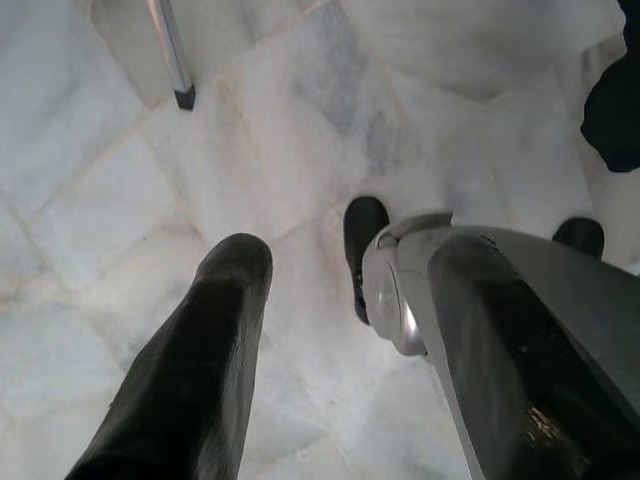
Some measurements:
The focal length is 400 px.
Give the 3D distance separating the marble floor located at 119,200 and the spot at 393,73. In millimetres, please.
Roughly 452 mm.
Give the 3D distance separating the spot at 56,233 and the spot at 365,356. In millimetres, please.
Roughly 522 mm.
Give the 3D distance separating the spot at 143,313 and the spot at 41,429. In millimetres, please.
Roughly 280 mm.
